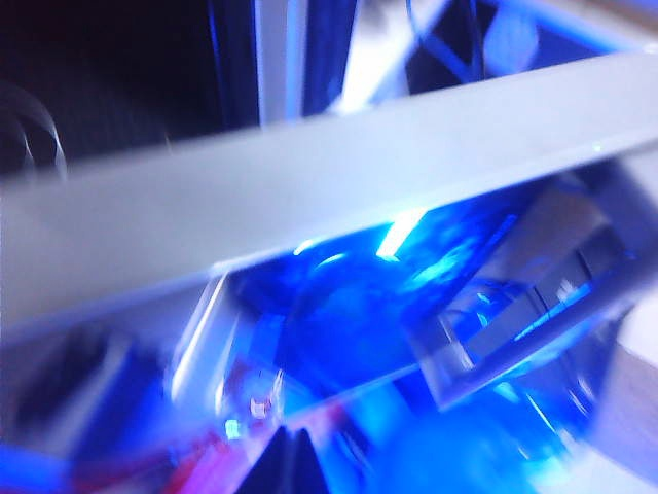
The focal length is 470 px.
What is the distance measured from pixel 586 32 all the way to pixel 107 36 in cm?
56.1

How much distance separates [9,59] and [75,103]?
7.4 centimetres

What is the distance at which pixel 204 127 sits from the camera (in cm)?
38.1

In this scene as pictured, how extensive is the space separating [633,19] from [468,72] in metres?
0.216

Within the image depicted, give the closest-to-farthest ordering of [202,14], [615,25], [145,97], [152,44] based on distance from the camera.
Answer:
[202,14], [152,44], [145,97], [615,25]

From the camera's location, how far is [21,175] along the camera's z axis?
0.349 m

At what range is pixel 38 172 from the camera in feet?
1.155

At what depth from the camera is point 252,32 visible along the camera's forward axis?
1.058 feet

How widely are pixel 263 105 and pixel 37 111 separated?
18.2 centimetres

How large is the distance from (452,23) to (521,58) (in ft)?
0.359

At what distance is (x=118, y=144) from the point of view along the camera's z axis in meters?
0.372

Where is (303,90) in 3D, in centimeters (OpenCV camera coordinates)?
(-2.6, -12.3, 36.5)

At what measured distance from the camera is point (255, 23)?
31.8 centimetres

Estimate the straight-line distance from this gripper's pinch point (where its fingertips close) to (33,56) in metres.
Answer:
0.440

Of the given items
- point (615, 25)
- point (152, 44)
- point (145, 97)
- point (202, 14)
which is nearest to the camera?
point (202, 14)

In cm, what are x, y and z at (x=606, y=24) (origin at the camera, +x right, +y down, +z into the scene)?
(34.4, -28.7, 60.0)

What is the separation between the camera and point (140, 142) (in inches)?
14.78

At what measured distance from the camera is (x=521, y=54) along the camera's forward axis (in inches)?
26.02

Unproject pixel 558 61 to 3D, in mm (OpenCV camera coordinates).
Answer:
(303, -256, 643)

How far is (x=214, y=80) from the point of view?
332 mm

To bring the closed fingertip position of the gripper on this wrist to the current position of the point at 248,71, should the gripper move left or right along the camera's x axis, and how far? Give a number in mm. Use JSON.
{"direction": "left", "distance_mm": 56}

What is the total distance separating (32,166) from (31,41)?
4.93 inches

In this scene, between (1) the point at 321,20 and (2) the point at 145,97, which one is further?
(2) the point at 145,97

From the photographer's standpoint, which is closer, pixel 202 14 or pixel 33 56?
pixel 202 14

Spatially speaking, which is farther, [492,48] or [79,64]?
[492,48]

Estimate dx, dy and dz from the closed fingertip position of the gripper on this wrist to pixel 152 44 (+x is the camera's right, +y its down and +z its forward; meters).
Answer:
(-0.124, -0.184, 0.243)
